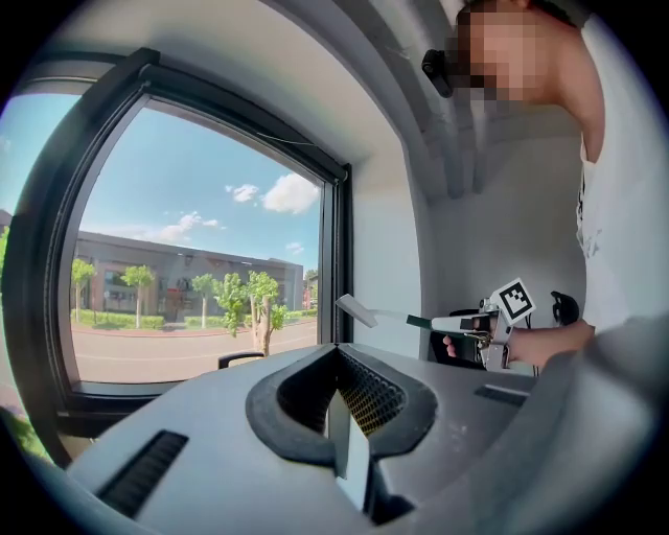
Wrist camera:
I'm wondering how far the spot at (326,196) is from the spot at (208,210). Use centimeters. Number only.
49.1
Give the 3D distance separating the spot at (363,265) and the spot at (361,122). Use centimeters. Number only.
56.5
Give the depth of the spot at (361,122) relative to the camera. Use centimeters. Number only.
47.9
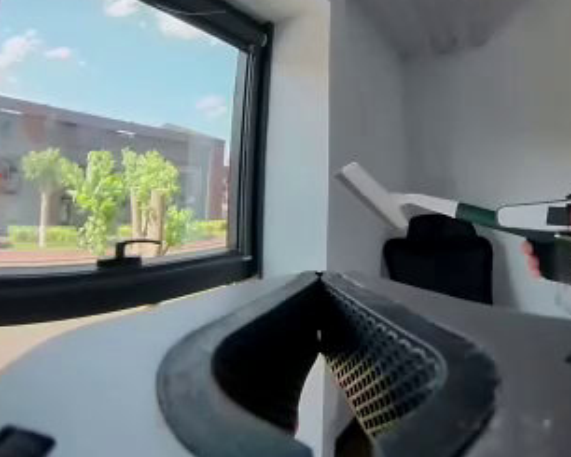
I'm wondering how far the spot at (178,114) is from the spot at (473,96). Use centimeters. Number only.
157.5
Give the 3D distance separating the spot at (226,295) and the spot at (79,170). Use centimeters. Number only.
75.9
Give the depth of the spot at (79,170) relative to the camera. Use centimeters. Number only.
64.6
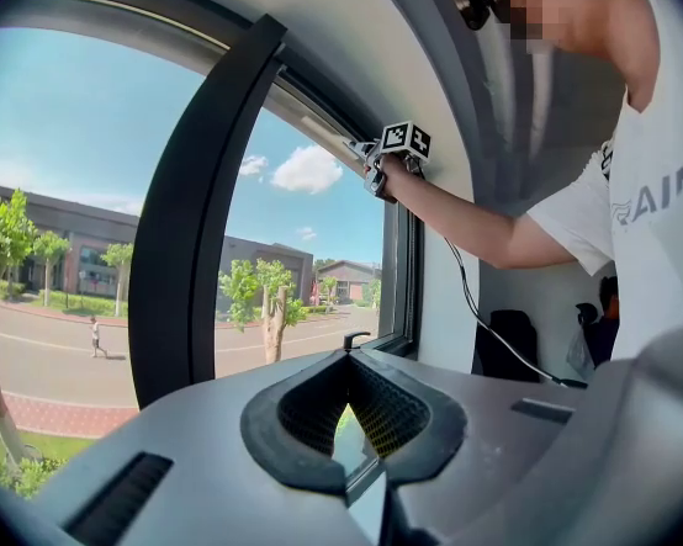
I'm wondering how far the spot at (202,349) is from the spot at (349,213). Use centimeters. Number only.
57.6
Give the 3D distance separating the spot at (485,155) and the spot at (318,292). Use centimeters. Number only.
135.4
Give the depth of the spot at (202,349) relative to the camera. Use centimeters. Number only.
23.5
